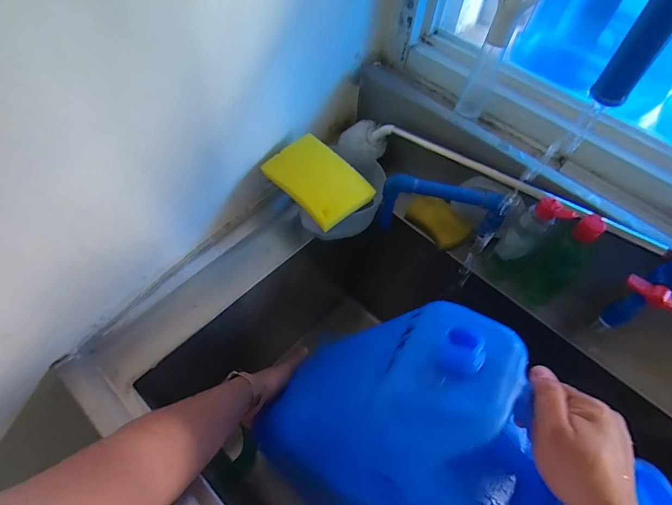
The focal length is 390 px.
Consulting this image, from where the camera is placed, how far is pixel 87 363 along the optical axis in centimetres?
51.1

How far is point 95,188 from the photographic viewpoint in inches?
16.09

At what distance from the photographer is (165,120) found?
1.409 ft

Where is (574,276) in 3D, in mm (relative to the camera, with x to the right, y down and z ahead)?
(330, 33, 544)

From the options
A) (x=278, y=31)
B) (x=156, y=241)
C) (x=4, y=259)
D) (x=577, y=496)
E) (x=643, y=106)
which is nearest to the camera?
(x=577, y=496)

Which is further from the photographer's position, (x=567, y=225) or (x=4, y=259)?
(x=567, y=225)

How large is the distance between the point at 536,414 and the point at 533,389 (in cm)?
2.1

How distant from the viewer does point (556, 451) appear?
11.73 inches

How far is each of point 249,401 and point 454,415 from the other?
0.977 ft

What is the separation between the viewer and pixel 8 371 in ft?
1.456

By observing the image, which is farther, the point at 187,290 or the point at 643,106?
the point at 643,106

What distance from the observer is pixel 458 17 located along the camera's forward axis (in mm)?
747

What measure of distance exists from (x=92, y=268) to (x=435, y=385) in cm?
40.5

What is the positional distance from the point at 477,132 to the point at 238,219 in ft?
1.280

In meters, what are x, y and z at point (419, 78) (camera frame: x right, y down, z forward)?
(0.149, -0.312, 0.703)

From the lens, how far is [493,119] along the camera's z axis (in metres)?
0.641

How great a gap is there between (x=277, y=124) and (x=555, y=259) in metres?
0.440

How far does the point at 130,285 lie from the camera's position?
0.532 meters

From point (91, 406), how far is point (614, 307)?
682mm

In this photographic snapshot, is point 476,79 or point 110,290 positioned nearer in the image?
point 110,290

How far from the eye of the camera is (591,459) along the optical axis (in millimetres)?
285

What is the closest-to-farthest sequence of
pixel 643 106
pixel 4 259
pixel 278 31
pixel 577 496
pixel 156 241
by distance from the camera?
pixel 577 496, pixel 4 259, pixel 278 31, pixel 156 241, pixel 643 106

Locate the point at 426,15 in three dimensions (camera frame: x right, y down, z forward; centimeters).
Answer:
(14.6, -38.1, 63.3)
